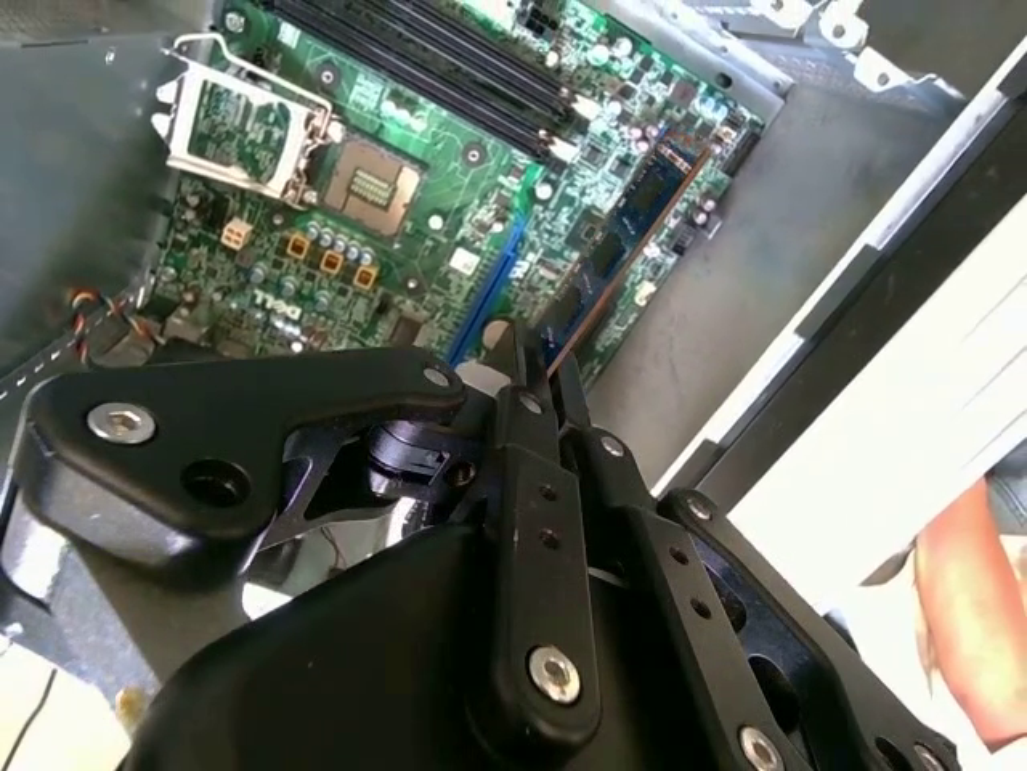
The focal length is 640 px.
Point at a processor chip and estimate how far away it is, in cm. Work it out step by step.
Position in the image: (373, 185)
Endpoints: (334, 167), (409, 204)
Size in pixels = sqrt((409 - 334)**2 + (204 - 167)**2) = 84 px
Actual size ~ 4.0 cm
Depth = focal length * actual size / size in pixels = 640 * 4.0 / 84 = 30.5 cm
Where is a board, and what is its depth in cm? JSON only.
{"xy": [493, 228], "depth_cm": 32.9}
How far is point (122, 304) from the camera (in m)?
0.322
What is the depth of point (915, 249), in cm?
17.5
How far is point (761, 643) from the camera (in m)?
0.097
